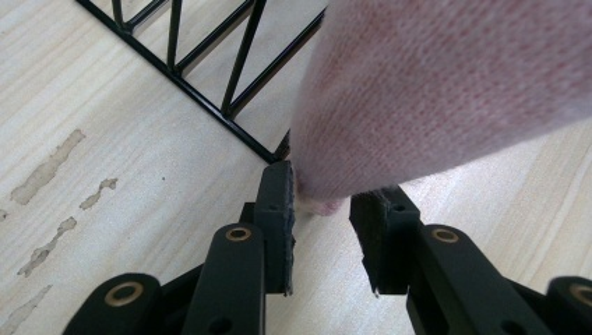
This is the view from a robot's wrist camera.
- How far is the surface at (407, 258) from the surface at (140, 214) in cm?
- 11.2 cm
- What's the z-distance of the surface at (559, 172) from the camera in cm?
- 16.1 cm
- How much more distant than the surface at (407, 258) is the surface at (80, 221) in cm?
- 5.3 cm
- Camera-to-surface at (239, 20) range in cm?
- 15.6 cm
- What depth does the camera see the surface at (305, 59) at in cm?
- 15.7 cm
